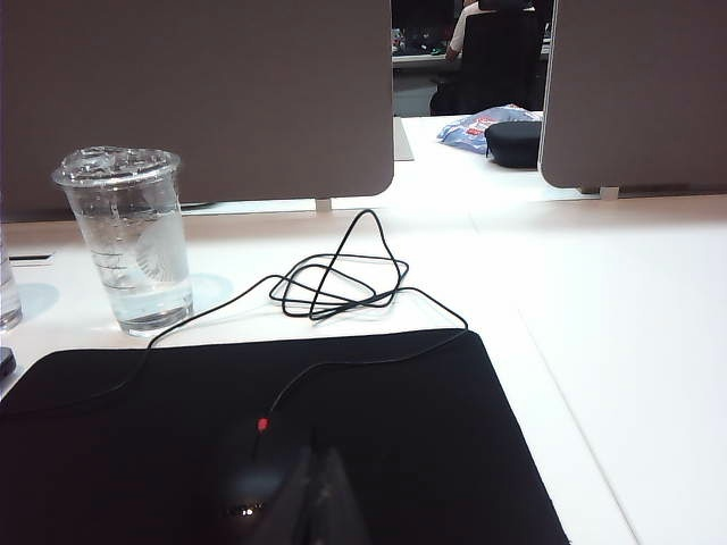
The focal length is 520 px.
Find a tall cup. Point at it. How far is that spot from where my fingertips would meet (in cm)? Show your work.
Where the fingertips would meet: pixel (321, 471), depth ≈ 9.6 cm
Tall cup: pixel (127, 237), depth ≈ 41.4 cm
Forward = object depth - fingertip depth = 41.4 - 9.6 = 31.8 cm
Right of the fingertips ≈ -18.4 cm
Down from the fingertips ≈ -6.4 cm
Total distance = sqrt(forward^2 + right^2 + down^2) = sqrt(31.8^2 + (-18.4)^2 + (-6.4)^2) = 37.3 cm
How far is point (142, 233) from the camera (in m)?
0.42
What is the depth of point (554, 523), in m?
0.26
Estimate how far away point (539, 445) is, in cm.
32.3
